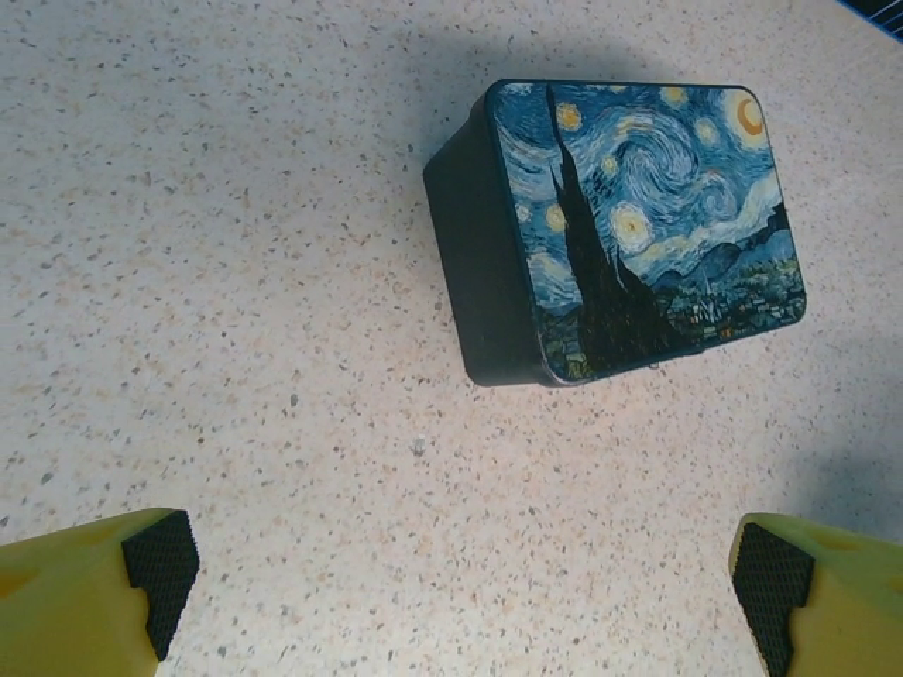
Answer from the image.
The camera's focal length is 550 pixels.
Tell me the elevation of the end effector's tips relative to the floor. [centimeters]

I'd estimate 16.7 cm.

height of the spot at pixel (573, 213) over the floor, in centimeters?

It's 7.5 cm up.

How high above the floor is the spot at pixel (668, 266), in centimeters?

Its height is 7.5 cm.

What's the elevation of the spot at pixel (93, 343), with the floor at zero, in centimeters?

It's 0.0 cm up.

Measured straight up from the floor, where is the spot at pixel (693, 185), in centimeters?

Its height is 7.5 cm.

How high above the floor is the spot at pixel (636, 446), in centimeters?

Its height is 0.0 cm.

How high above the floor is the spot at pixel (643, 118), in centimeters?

Its height is 7.6 cm.

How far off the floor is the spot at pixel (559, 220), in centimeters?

It's 7.5 cm up.

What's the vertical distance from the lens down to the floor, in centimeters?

The camera is at 25.5 cm.

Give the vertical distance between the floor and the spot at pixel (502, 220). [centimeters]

It's 6.8 cm up.

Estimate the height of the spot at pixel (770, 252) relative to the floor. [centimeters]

Its height is 7.5 cm.

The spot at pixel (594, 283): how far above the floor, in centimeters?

It's 7.5 cm up.

